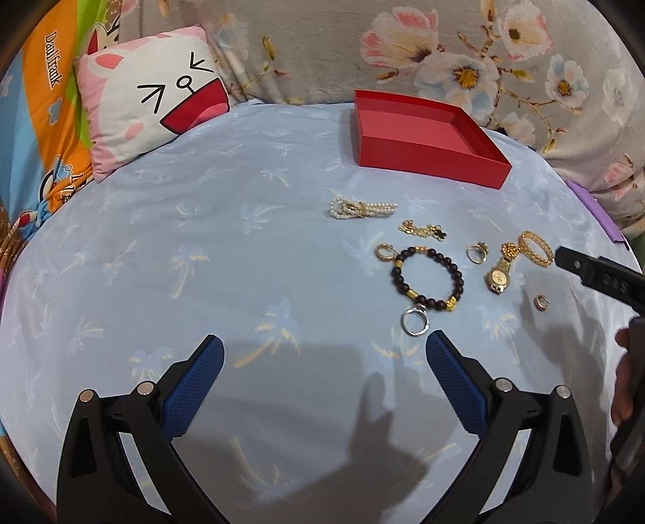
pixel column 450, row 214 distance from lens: 25.6 cm
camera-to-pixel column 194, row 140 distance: 39.6 cm
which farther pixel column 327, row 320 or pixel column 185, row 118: pixel column 185, row 118
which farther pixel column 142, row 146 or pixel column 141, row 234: pixel column 142, row 146
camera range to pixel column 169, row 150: 37.2 cm
